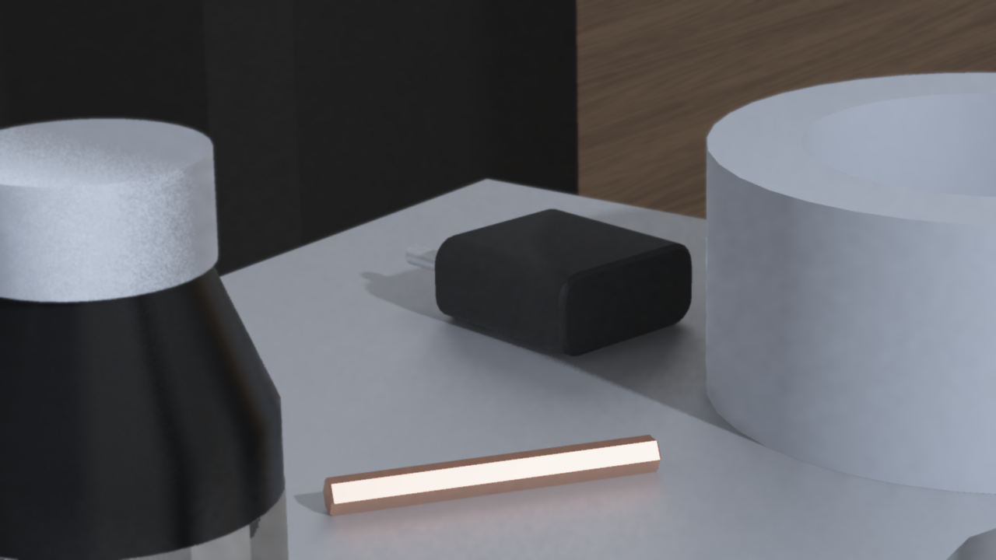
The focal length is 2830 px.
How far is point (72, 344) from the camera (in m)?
0.31
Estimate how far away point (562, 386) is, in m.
0.54
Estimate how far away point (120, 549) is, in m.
0.31
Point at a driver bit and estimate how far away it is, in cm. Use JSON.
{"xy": [490, 474], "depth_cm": 48.9}
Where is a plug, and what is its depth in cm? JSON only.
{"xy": [560, 280], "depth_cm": 55.4}
